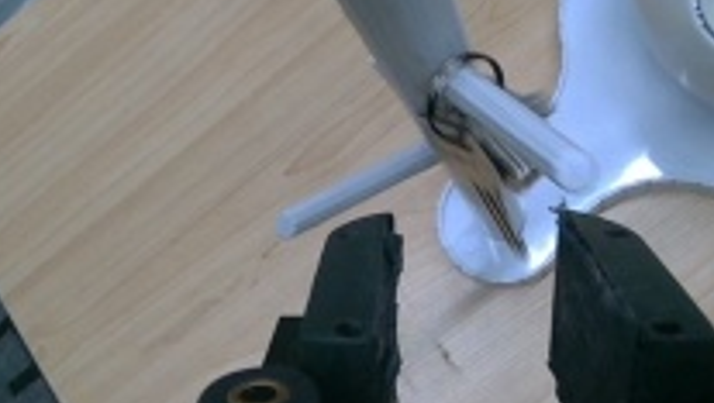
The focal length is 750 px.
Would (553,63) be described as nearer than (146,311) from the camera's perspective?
Yes

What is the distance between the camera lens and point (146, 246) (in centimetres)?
38.0

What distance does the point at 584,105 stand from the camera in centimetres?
33.0

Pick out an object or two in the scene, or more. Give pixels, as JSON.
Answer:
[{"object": "key", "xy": [481, 173]}]

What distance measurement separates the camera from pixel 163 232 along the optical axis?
379 mm

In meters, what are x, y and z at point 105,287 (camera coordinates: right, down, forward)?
(-0.125, 0.043, 0.381)

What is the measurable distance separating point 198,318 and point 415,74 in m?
0.24

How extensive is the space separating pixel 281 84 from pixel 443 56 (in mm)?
242

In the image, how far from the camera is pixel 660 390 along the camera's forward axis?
7.3 cm

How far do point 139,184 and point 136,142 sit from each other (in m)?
0.02

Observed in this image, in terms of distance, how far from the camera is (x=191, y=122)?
389 millimetres

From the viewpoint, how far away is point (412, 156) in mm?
209

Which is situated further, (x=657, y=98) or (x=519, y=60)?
(x=519, y=60)

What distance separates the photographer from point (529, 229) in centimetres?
32.3

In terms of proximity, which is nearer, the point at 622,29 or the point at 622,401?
the point at 622,401

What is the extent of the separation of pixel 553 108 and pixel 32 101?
0.28 m

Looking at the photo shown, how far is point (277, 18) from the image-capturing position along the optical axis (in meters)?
0.39

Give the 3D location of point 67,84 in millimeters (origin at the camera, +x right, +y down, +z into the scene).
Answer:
(-154, -62, 413)
